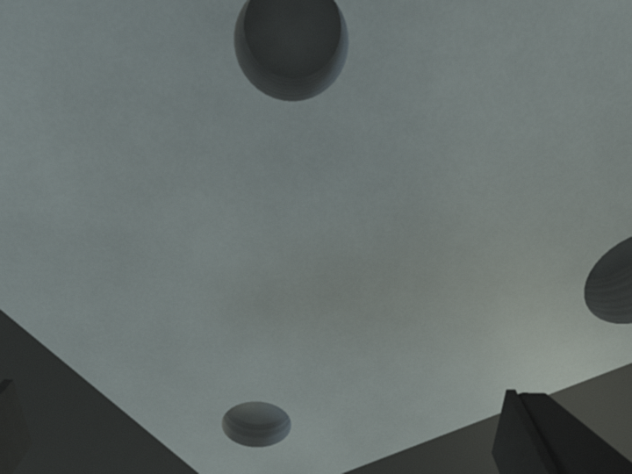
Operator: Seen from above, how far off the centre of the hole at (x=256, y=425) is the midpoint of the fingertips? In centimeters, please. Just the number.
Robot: 4.2
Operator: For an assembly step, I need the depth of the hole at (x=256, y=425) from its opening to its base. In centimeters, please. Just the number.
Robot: 0.8
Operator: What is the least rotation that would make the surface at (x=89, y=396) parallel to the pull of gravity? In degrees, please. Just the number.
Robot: 90
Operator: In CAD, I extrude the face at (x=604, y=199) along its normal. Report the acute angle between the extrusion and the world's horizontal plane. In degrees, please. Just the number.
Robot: 90
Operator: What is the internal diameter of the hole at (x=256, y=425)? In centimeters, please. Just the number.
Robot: 2.0
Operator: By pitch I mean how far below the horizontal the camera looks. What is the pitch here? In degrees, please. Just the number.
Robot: 59
